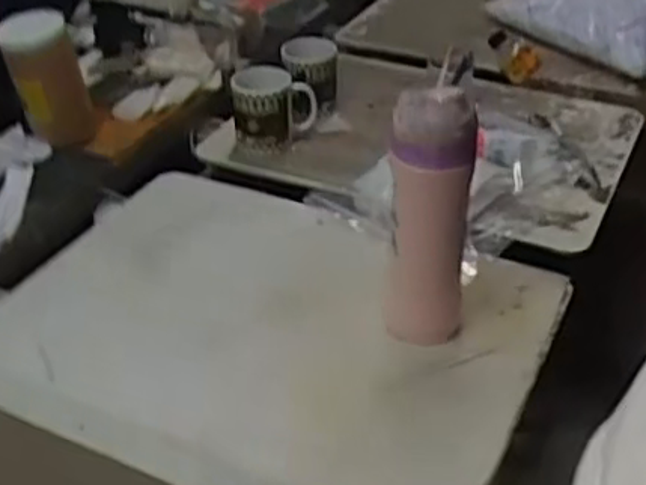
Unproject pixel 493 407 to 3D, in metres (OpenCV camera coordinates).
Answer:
(0.164, 0.159, 0.843)

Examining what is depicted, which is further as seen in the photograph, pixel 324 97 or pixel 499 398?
pixel 324 97

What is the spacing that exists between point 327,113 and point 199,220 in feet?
1.025

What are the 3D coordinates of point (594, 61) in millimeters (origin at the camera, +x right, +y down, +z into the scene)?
(444, -297, 1434)

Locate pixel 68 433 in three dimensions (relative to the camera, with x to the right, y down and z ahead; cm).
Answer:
(-23.2, 17.4, 78.7)

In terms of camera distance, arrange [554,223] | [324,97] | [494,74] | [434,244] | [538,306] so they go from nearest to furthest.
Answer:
1. [434,244]
2. [538,306]
3. [554,223]
4. [324,97]
5. [494,74]

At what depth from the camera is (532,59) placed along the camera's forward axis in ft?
4.573

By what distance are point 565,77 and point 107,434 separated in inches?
38.13

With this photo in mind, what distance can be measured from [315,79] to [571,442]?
0.904m

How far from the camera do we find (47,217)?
3.589ft

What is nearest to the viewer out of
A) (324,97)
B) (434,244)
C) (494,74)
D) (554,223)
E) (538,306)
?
(434,244)

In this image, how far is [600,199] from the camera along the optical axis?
1117 millimetres

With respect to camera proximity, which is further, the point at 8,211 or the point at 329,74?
the point at 329,74

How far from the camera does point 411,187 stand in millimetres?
782

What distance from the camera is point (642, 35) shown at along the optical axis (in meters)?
1.416

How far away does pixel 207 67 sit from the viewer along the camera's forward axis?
1397mm

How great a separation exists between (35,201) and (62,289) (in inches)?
7.69

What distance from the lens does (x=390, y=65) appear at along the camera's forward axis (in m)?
1.490

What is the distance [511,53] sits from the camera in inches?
54.96

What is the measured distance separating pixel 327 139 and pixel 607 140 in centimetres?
40.3

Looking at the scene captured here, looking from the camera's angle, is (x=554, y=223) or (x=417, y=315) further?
(x=554, y=223)

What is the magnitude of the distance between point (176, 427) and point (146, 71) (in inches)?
28.78

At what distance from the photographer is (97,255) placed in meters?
0.996
